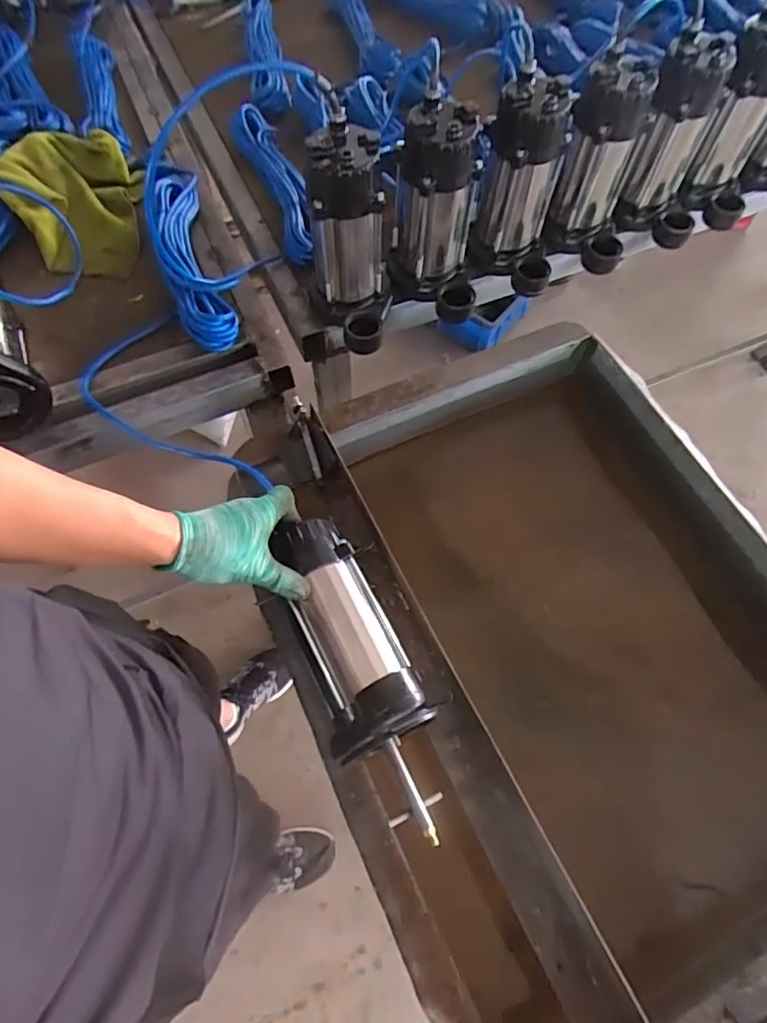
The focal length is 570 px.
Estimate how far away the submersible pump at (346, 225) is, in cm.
74.2
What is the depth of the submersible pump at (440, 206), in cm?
78.4
